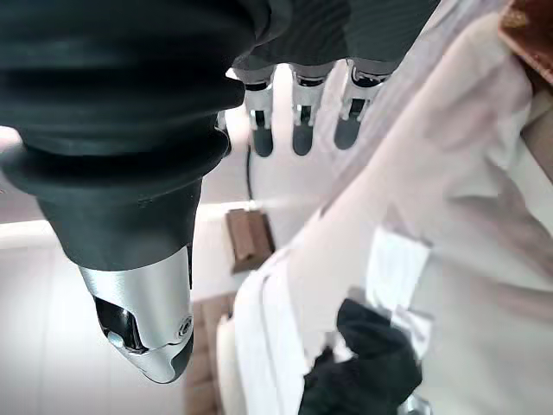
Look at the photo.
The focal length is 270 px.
<question>whats closer to the camera the spot at pixel (438, 292) or the spot at pixel (383, 218)</question>
<answer>The spot at pixel (438, 292)</answer>
<question>which is nearer, the spot at pixel (421, 96) or the spot at pixel (346, 98)</question>
<answer>The spot at pixel (346, 98)</answer>
<question>Where along the depth axis is the spot at pixel (301, 118), counting from the camera?</question>
<answer>6.3in</answer>
<question>Let me know the depth of the spot at pixel (316, 97).</question>
<answer>5.8in</answer>
<question>how far apart the spot at pixel (301, 118) and the spot at pixel (248, 102)</question>
<answer>1.3in</answer>
